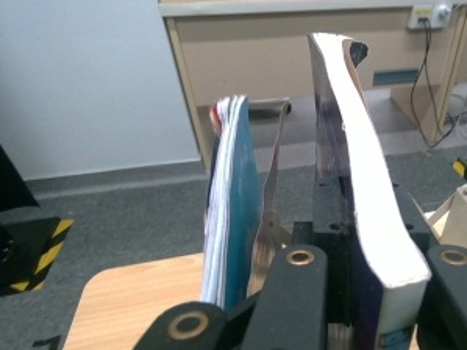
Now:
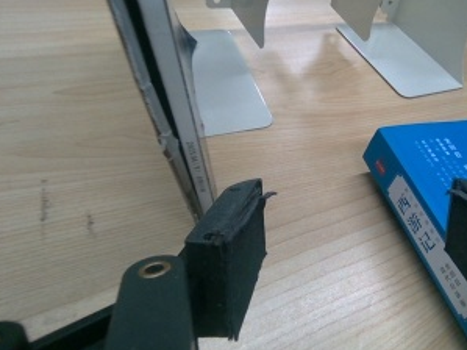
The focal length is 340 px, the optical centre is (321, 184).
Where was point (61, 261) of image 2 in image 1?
out of view
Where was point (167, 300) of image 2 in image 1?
on the gripper
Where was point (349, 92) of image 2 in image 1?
out of view
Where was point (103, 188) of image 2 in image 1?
out of view
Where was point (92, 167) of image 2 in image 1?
out of view
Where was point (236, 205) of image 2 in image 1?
on the gripper
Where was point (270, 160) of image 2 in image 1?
out of view
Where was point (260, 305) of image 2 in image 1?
out of view
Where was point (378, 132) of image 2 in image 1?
out of view
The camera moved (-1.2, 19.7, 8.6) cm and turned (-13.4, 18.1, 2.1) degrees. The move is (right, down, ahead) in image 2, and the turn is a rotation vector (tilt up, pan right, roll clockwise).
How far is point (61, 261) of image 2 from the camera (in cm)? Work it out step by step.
Match in image 1: out of view, so can't triangulate
Depth: about 17.0 cm
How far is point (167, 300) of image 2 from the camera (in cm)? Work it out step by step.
Match in image 1: it moves with the camera, so can't triangulate
Depth: about 5.8 cm
